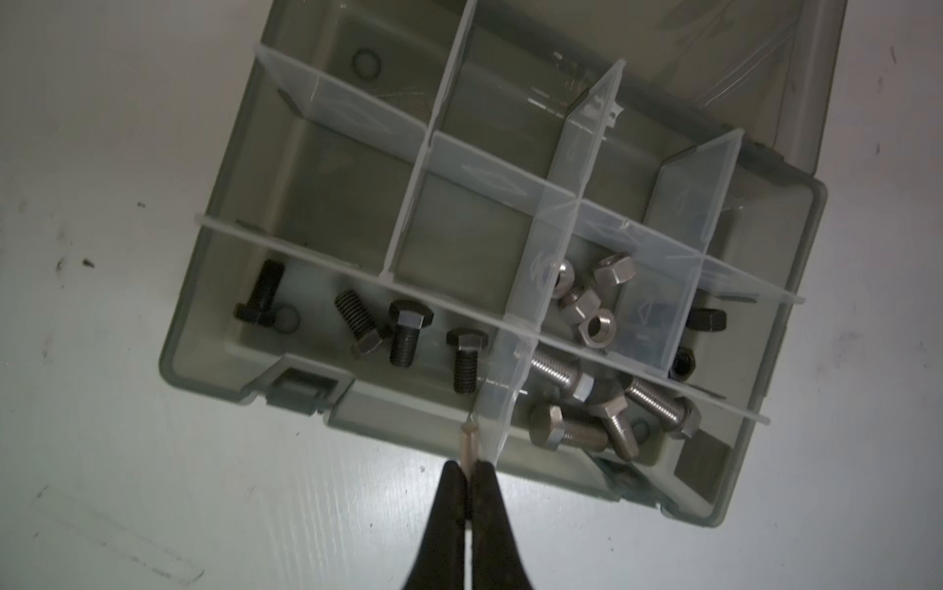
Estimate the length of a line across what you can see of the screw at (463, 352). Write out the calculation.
True size ≈ 3.6 cm
Endpoints: (454, 390), (469, 328)
Apparent size = sqrt((469 - 454)^2 + (390 - 328)^2) = 64 px
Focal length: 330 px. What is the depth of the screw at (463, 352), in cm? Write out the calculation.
Depth = focal length * true size / apparent size = 330 * 3.6 / 64 = 18.6 cm
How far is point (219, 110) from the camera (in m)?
0.174
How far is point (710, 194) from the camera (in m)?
0.173
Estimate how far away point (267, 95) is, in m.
0.143
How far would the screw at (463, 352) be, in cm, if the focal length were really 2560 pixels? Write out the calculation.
Depth = focal length * true size / apparent size = 2560 * 3.6 / 64 = 144.0 cm
